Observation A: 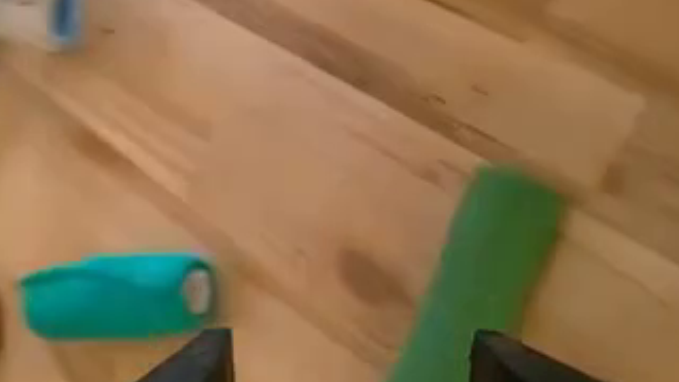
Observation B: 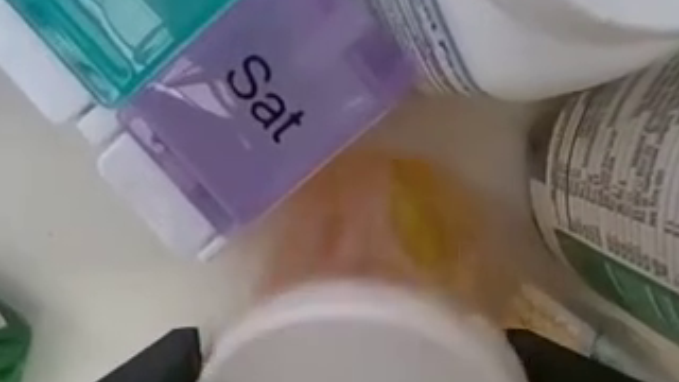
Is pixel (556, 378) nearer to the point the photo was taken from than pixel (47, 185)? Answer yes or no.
Yes.

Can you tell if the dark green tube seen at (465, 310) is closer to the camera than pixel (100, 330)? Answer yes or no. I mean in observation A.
Yes.

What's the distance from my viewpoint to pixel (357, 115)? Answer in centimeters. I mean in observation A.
Roughly 29.9 cm from the viewpoint.

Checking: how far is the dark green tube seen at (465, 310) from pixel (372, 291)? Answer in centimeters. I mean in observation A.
Best guess: 5.0 cm.

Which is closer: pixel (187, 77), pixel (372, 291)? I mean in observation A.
Closer: pixel (372, 291)

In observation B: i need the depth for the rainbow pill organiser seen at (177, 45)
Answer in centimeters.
I'd say 12.4 cm.

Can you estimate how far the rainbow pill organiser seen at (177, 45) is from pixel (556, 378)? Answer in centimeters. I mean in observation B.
approx 8.4 cm

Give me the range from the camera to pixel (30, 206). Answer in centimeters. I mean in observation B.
Roughly 13.9 cm.

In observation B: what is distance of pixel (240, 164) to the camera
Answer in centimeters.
Its depth is about 13.1 cm.

